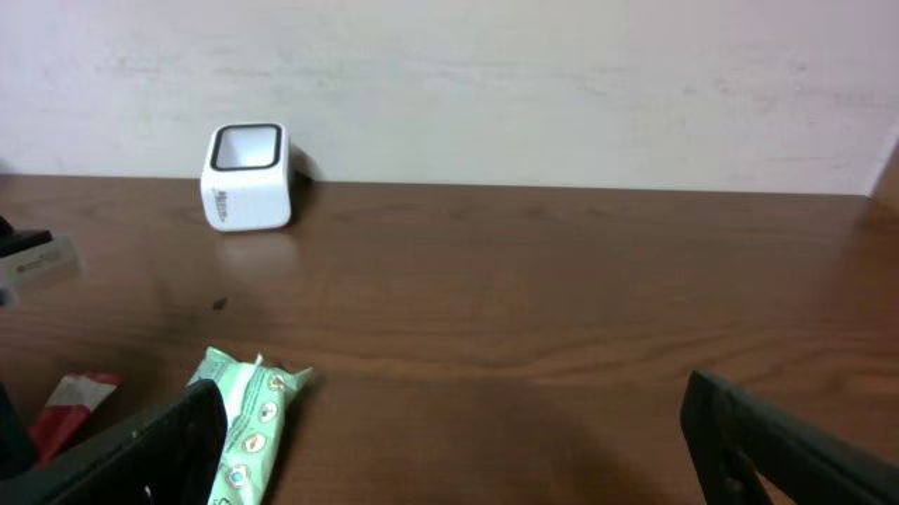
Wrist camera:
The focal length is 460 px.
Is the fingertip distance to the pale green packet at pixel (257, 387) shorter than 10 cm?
no
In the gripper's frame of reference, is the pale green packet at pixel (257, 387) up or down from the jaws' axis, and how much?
down by 11.1 cm
